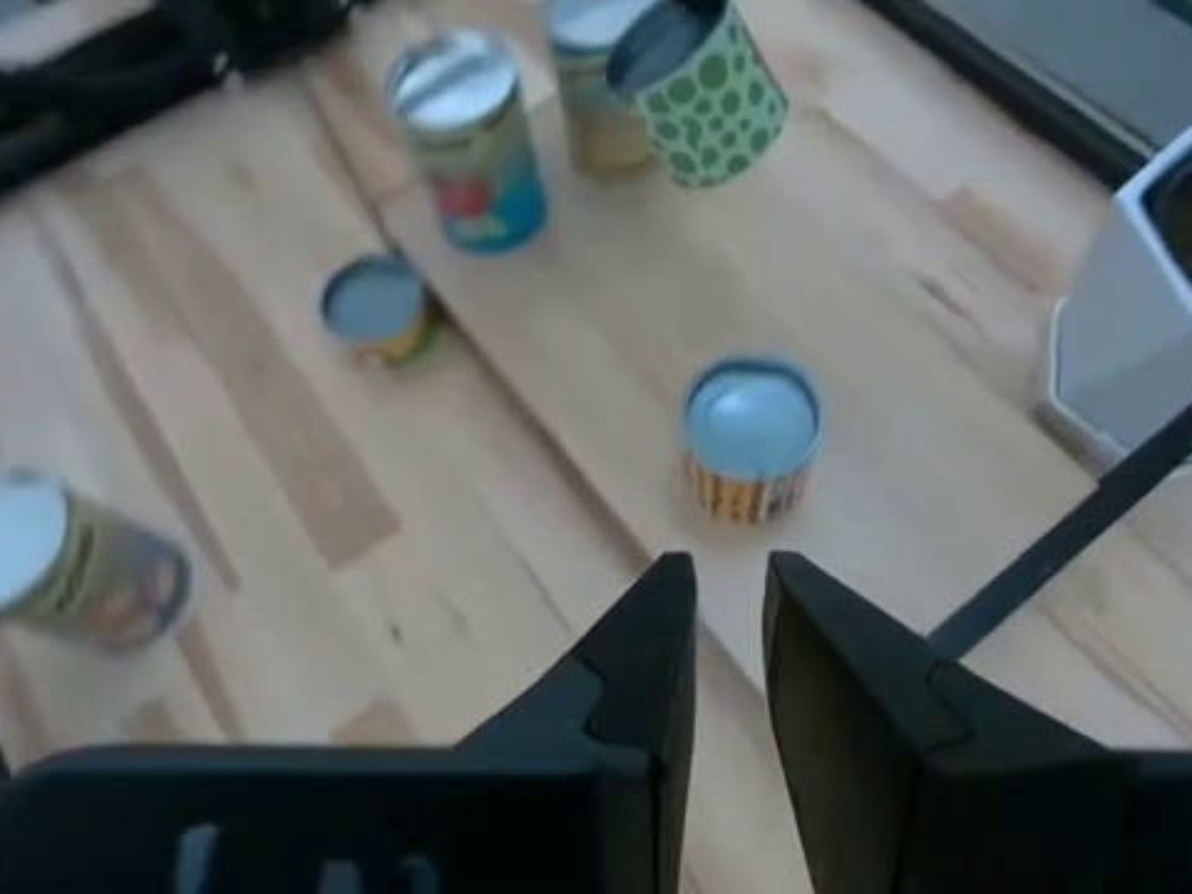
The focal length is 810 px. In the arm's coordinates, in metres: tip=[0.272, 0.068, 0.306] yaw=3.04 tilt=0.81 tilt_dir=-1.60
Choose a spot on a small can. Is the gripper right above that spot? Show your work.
Small can: pixel (31, 557)
Where the gripper would land: (728, 773)
Gap right in the image: about -0.311 m
Gap up in the image: about 0.083 m
Image right, in the arm's axes = (cos(yaw), sin(yaw)) = (cos(3.04), sin(3.04)) = (-0.995, 0.101)
Image up, in the arm's axes = (-sin(yaw), cos(yaw)) = (-0.101, -0.995)
Move = gap right * image right + gap up * image up = -0.311 * (-0.995, 0.101) + 0.083 * (-0.101, -0.995) = (0.301, -0.114) m
New position = tip + move = (0.272, 0.068) + (0.301, -0.114) = (0.573, -0.046) m
Length of the move = sqrt(0.301^2 + (-0.114)^2) = 0.322 m
Lined up (within 0.02 m)? 0.322 >= 0.02, so no
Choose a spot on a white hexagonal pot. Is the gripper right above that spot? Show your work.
White hexagonal pot: pixel (1138, 351)
Where the gripper would land: (728, 773)
Gap right in the image: about 0.196 m
Gap up in the image: about 0.173 m
Image right, in the arm's axes = (cos(yaw), sin(yaw)) = (cos(3.04), sin(3.04)) = (-0.995, 0.101)
Image up, in the arm's axes = (-sin(yaw), cos(yaw)) = (-0.101, -0.995)
Move = gap right * image right + gap up * image up = 0.196 * (-0.995, 0.101) + 0.173 * (-0.101, -0.995) = (-0.212, -0.152) m
New position = tip + move = (0.272, 0.068) + (-0.212, -0.152) = (0.060, -0.084) m
Length of the move = sqrt((-0.212)^2 + (-0.152)^2) = 0.261 m
Lined up (within 0.02 m)? 0.261 >= 0.02, so no
